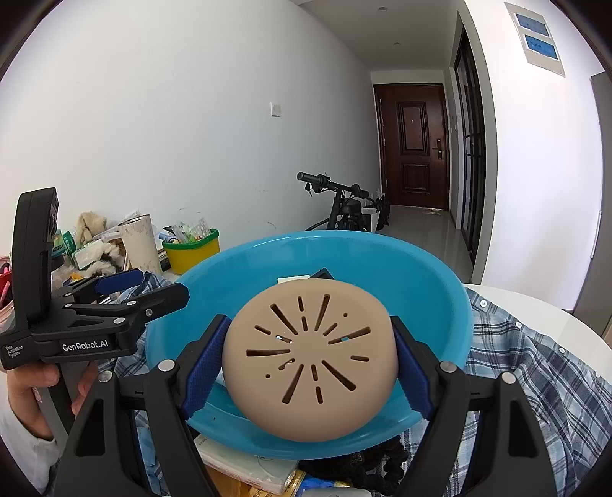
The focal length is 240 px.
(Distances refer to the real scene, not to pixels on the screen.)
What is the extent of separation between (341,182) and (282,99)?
1.140 m

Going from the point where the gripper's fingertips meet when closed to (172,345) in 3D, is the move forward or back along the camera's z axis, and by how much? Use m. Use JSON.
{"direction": "forward", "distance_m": 0.067}

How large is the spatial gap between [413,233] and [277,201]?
6.658ft

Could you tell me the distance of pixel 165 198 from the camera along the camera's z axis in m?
0.736

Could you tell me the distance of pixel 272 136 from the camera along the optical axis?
1.225 metres

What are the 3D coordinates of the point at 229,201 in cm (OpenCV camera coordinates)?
(-34.9, -25.3, 103.8)

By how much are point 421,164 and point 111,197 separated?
4034mm

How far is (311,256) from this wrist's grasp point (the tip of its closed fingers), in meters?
0.261

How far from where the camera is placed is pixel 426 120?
2992 mm

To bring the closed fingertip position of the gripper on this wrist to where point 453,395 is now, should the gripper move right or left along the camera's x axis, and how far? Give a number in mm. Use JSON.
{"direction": "right", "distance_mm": 46}

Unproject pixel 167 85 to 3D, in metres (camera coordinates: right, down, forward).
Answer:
(-0.522, -0.647, 0.601)

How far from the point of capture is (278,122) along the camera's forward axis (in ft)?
4.095

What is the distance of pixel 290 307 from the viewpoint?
109 mm

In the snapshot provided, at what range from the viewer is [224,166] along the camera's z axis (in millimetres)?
966

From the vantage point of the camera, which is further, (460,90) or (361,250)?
(460,90)

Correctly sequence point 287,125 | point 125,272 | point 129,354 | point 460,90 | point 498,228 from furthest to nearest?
point 460,90 > point 287,125 > point 498,228 > point 125,272 > point 129,354

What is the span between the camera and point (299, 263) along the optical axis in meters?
0.389

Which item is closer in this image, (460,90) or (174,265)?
(174,265)

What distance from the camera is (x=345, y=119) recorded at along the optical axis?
2.157 metres

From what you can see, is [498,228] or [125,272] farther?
[498,228]

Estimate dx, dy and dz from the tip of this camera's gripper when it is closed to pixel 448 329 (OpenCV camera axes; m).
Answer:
(0.124, 0.027, 0.041)

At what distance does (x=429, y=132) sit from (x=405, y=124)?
1.426 ft

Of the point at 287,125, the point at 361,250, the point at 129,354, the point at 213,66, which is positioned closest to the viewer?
the point at 129,354

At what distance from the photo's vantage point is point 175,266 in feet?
1.678

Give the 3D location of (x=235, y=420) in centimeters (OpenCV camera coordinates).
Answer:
(-4.2, 9.9, 11.1)

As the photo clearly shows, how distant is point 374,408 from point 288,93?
5.406 ft

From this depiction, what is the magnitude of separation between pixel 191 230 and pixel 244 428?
18.36 inches
